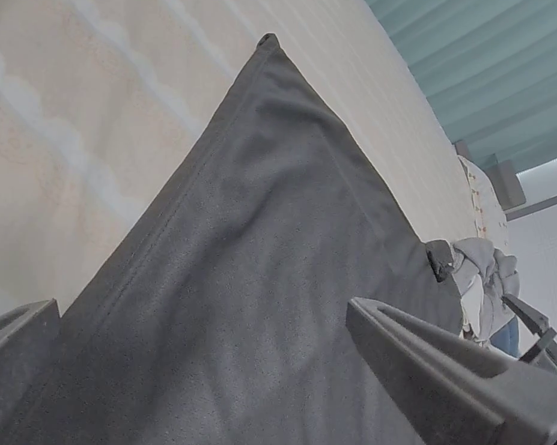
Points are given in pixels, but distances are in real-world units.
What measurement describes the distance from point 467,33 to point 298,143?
1.571m

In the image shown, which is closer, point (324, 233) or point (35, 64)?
point (35, 64)

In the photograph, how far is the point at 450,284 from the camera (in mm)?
573

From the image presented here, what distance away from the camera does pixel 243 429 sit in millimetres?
165

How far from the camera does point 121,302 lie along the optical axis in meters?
0.127

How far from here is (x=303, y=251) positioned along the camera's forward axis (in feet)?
0.783

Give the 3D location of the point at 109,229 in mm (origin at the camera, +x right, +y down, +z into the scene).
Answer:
(-78, 6, 132)

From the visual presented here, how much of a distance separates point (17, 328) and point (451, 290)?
63.9 centimetres

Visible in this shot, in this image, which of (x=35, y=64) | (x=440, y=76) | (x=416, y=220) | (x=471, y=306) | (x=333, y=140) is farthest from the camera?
(x=440, y=76)

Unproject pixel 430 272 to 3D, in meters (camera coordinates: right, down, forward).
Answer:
(0.243, 0.085, 0.499)

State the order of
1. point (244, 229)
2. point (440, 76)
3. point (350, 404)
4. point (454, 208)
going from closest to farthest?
1. point (244, 229)
2. point (350, 404)
3. point (454, 208)
4. point (440, 76)

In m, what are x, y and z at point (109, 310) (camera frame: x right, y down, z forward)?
(-0.070, 0.041, 0.122)

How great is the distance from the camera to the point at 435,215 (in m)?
0.653

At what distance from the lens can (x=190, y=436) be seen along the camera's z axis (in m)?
0.140

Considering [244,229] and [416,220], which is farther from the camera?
[416,220]

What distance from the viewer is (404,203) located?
1.608 ft

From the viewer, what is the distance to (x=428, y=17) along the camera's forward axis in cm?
125.4

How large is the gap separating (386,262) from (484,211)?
114.9cm

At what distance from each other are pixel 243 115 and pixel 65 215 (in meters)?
0.144

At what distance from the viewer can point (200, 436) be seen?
0.472 feet

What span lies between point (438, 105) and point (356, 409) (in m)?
1.726

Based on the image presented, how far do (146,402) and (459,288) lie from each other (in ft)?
2.197

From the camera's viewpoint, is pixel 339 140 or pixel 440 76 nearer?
pixel 339 140
